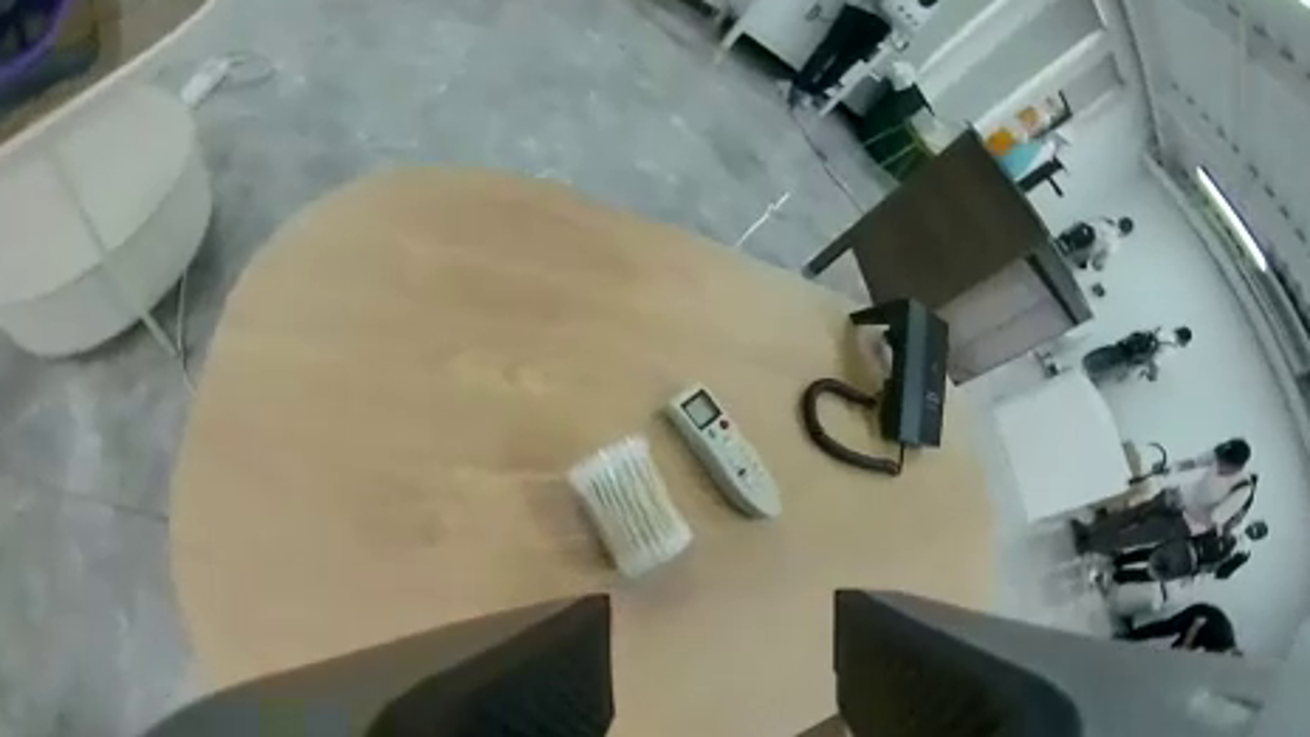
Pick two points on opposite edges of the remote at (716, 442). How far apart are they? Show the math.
Physical size: about 12.7 cm
Opposite edges: (678, 392), (774, 518)
Size in the image = sqrt((774 - 678)^2 + (518 - 392)^2) = 158 px
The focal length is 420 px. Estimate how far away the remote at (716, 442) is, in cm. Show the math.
Depth = focal length * physical size / size in the image = 420 * 12.7 / 158 = 33.8 cm
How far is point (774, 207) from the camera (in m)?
1.655
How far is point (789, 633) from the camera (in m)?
0.317
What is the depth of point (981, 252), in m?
1.036
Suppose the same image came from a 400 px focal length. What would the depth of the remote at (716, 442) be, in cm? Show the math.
Depth = focal length * physical size / size in the image = 400 * 12.7 / 158 = 32.2 cm
